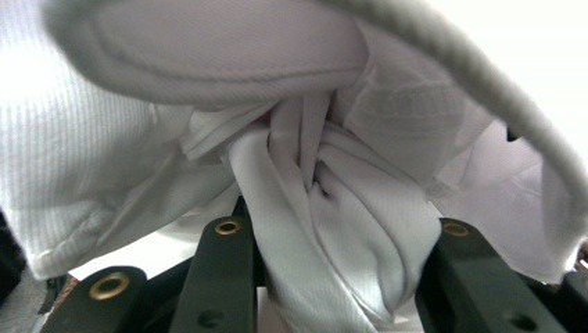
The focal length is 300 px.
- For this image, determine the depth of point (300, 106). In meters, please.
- Approximately 0.080 m.
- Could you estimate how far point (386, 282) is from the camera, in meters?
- The camera is 0.067 m from point (386, 282).
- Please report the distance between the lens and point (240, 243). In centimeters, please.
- I'd estimate 6.8 cm.
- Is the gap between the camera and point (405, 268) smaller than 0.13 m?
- yes
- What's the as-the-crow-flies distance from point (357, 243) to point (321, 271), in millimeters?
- About 10 mm.
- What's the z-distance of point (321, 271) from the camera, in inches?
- Roughly 2.6 in.
